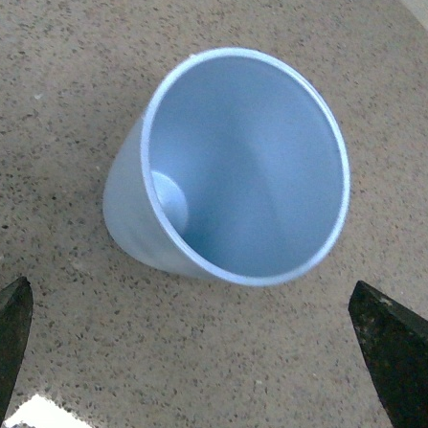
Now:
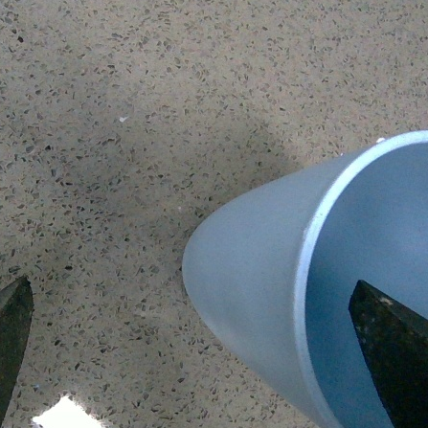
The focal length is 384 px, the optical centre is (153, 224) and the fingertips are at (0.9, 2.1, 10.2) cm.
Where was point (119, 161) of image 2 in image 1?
[39, 132]
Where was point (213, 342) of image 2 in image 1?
[141, 277]
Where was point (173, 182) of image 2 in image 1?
[89, 146]
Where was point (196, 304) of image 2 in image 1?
[121, 245]
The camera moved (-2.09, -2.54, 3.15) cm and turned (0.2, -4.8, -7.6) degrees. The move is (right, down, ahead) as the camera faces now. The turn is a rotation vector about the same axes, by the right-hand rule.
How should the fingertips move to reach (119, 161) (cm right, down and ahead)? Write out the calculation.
In image 1: (39, 132)
Lens distortion: small
With the camera's turn undone = (39, 132) rotated by (-0.2, 4.8, 7.6) degrees = (86, 123)
Disparity in y = 123 − 161 = -38 px
Pixels from centre = 123 − 224 = -101 px
Depth = (focal length × move down − pixels from centre × move ahead) / disparity = (384 × (-2.54) − (-101) × 3.15) / (-38) = (-975.36 − (-318.15)) / (-38) = -657.21 / (-38) = 17.3 cm
Right of the camera = (x − centre x) × depth / focal length = (119 − 153) × 17.3 / 384 = -1.5 cm
Down from the camera = (y − centre y) × depth / focal length = (161 − 224) × 17.3 / 384 = -2.8 cm
Offset = (right, down, depth) − fingertips = (-1.5, -2.8, 17.3) − (0.9, 2.1, 10.2) = (-2.4, -4.9, 7.1) cm
Is that point where the fingertips would close? no
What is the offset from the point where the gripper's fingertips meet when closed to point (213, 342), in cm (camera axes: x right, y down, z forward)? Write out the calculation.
In image 1: (141, 277)
Lens distortion: small
With the camera's turn undone = (141, 277) rotated by (-0.2, 4.8, 7.6) degrees = (166, 278)
Disparity in y = 278 − 342 = -64 px
Pixels from centre = 278 − 224 = 54 px
Depth = (focal length × move down − pixels from centre × move ahead) / disparity = (384 × (-2.54) − 54 × 3.15) / (-64) = (-975.36 − 170.1) / (-64) = -1145.46 / (-64) = 17.9 cm
Right of the camera = (x − centre x) × depth / focal length = (213 − 153) × 17.9 / 384 = 2.8 cm
Down from the camera = (y − centre y) × depth / focal length = (342 − 224) × 17.9 / 384 = 5.5 cm
Offset = (right, down, depth) − fingertips = (2.8, 5.5, 17.9) − (0.9, 2.1, 10.2) = (1.9, 3.4, 7.7) cm
Is that point where the fingertips would close? no
